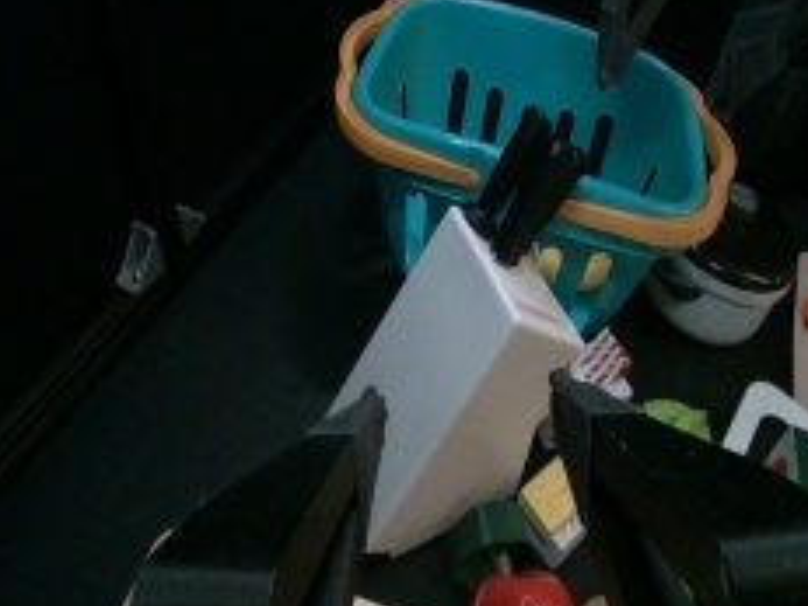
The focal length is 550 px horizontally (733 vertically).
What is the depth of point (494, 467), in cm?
31.2
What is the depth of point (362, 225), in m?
0.468
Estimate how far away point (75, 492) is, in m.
0.310
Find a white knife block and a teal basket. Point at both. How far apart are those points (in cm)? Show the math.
White knife block: at (463, 376), depth ≈ 26.7 cm
Teal basket: at (550, 96), depth ≈ 46.3 cm
Gap across the image ≈ 18.2 cm
Depth gap = 46.3 − 26.7 = 19.6 cm
Straight-line distance = √(gap across the image² + depth gap²) = √(18.2² + 19.6²) = 26.7 cm
